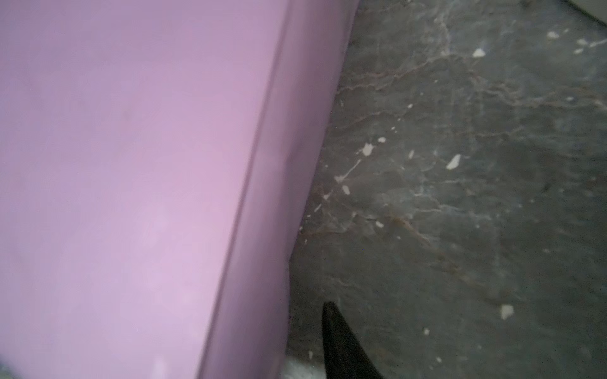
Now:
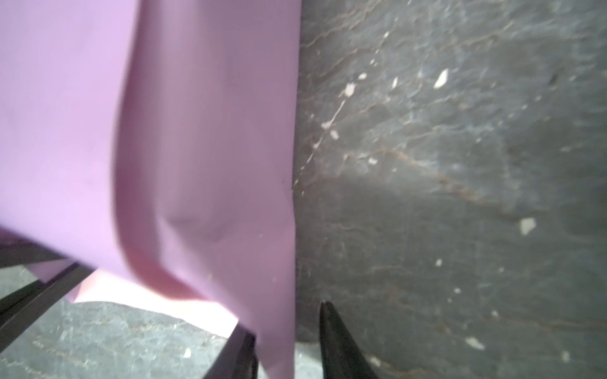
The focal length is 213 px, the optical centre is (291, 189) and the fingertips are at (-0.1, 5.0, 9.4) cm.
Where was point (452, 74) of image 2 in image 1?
[464, 160]
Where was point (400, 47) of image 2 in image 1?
[421, 122]
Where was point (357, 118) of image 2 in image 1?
[371, 180]
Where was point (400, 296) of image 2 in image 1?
[387, 358]
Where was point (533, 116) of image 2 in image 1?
[525, 216]
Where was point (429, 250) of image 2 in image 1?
[419, 319]
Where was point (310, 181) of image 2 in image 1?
[315, 231]
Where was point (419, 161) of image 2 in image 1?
[422, 234]
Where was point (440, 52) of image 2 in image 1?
[456, 137]
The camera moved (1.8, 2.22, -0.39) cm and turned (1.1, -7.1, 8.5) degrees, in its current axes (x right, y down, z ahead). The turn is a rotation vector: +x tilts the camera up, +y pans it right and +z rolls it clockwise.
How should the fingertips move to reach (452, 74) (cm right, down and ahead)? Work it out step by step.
Same point in image 1: (464, 160)
Lens distortion: small, but non-square pixels can throw off triangulation
Depth by eye ≈ 8.8 cm
Right of the camera ≈ 6.7 cm
Down from the camera ≈ -4.5 cm
Offset = (right, down, depth) − fingertips = (6.7, -4.5, 8.8) − (-0.1, 5.0, 9.4) = (6.8, -9.5, -0.6) cm
Between the fingers? no
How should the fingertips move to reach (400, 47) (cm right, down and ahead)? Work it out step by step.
Same point in image 1: (421, 122)
Lens distortion: small, but non-square pixels can throw off triangulation
Depth by eye ≈ 9.3 cm
Right of the camera ≈ 4.8 cm
Down from the camera ≈ -5.9 cm
Offset = (right, down, depth) − fingertips = (4.8, -5.9, 9.3) − (-0.1, 5.0, 9.4) = (4.9, -10.9, -0.1) cm
Between the fingers? no
